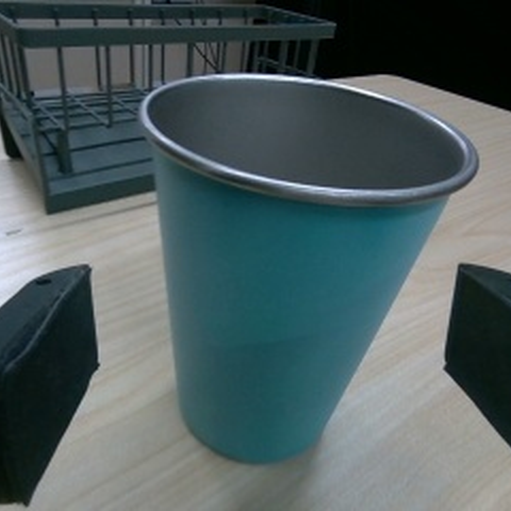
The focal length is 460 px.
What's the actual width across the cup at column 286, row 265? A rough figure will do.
7 cm

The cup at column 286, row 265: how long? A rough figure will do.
11 cm

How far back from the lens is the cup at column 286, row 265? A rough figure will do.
10 cm

